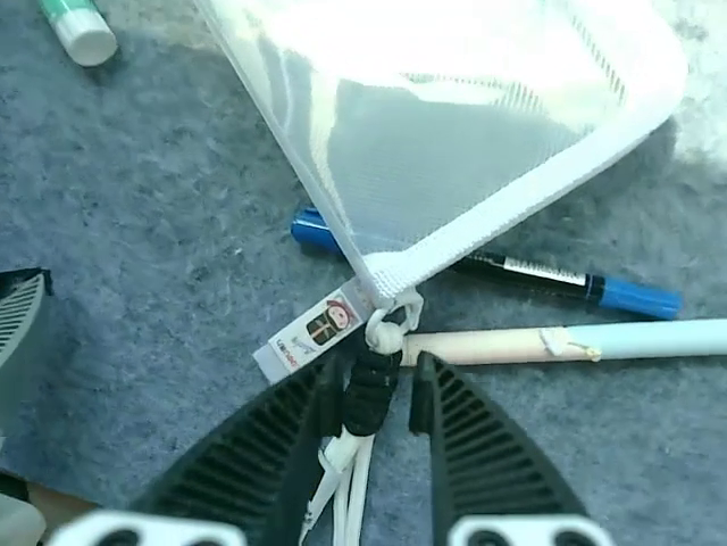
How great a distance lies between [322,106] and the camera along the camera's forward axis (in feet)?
0.635

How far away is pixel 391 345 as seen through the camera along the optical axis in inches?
6.85

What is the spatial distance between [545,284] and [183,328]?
0.146 meters

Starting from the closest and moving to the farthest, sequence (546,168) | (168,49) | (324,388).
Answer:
(324,388)
(546,168)
(168,49)

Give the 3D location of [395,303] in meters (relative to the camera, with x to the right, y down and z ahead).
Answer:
(0.006, 0.010, 0.169)

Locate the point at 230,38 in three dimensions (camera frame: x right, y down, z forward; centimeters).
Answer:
(-5.9, -9.4, 20.6)

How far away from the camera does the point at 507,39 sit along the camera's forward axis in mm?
189

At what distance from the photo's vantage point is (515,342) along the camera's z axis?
181 millimetres

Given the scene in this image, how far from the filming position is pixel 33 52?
228mm

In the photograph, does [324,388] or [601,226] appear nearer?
[324,388]

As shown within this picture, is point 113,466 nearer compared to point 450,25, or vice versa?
point 450,25

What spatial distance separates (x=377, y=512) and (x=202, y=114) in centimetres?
17.5

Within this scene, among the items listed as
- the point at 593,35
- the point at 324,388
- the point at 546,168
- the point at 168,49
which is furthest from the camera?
the point at 168,49

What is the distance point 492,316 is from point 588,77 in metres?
0.092

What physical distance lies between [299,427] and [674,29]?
0.188 m

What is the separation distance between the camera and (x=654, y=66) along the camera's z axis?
0.585ft

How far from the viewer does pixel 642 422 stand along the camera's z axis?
18.3 cm

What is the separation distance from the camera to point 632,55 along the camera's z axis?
0.593ft

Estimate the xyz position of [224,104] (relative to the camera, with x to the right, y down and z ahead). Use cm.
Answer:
(-6.3, -7.0, 21.2)

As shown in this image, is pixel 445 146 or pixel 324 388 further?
pixel 445 146

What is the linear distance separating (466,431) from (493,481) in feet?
0.046

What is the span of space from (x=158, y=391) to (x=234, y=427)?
0.138 metres

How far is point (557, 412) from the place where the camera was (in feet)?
0.618
